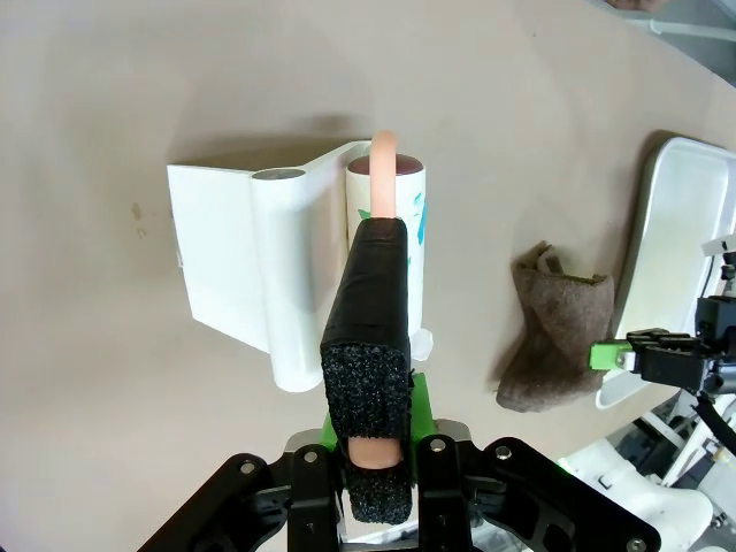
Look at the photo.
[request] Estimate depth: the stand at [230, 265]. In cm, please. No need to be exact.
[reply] 21 centimeters
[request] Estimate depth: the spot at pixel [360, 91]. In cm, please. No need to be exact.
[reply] 24 centimeters
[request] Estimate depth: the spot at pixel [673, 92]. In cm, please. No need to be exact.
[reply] 34 centimeters
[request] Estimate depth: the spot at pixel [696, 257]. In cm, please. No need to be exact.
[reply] 50 centimeters
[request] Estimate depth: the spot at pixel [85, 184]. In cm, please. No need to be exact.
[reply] 20 centimeters
